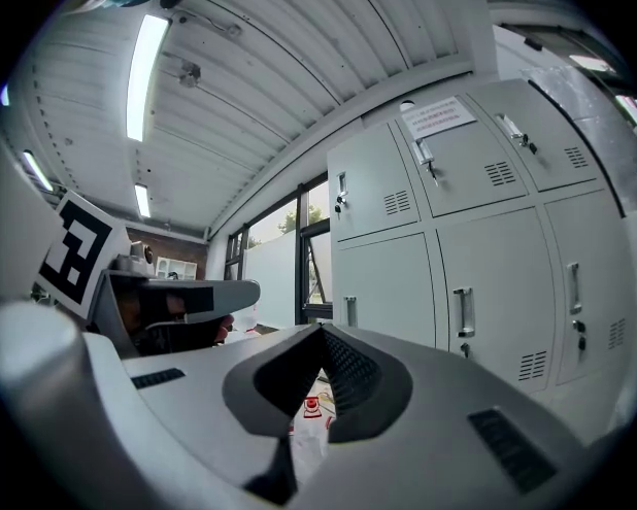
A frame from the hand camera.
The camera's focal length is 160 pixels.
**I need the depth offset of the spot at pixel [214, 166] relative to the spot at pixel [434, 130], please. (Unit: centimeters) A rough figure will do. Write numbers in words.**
One hundred forty-nine centimetres

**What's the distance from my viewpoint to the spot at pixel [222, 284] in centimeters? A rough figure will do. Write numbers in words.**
Eleven centimetres

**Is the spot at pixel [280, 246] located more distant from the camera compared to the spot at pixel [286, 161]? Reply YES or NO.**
YES

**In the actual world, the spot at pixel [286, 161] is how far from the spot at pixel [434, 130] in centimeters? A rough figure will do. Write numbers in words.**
One hundred seventy centimetres

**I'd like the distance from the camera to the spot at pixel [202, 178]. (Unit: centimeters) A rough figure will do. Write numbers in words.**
Two hundred one centimetres

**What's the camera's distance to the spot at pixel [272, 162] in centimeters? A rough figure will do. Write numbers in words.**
One hundred eighty-one centimetres

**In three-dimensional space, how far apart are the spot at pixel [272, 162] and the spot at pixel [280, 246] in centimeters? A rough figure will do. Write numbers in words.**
One hundred fourteen centimetres

